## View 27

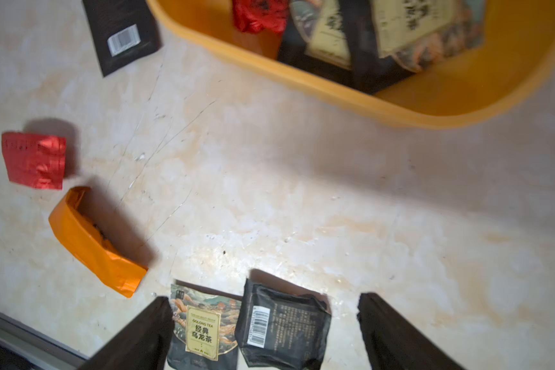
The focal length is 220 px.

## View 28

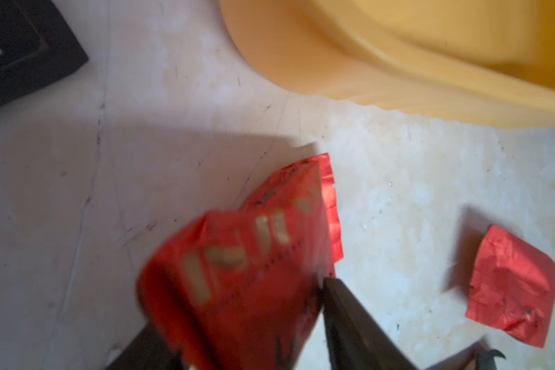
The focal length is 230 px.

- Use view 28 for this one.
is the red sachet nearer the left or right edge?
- Right.
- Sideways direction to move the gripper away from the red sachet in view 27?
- Right.
